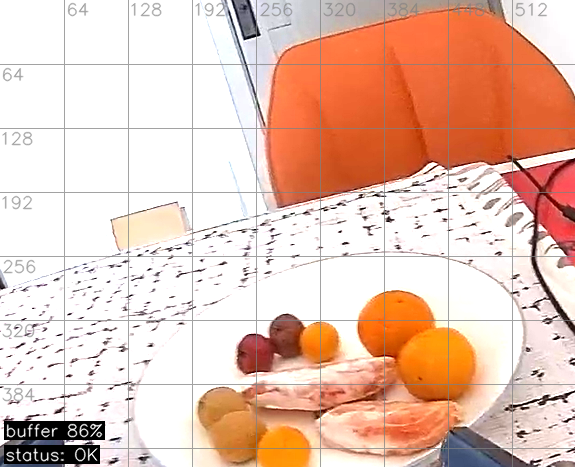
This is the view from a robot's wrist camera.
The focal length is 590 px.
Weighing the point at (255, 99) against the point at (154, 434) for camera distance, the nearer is the point at (154, 434).
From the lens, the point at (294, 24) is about 167.9 cm away.
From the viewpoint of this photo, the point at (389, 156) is 84.5 cm away.
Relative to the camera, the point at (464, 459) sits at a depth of 10.8 cm.
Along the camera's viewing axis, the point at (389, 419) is 24.7 cm out.
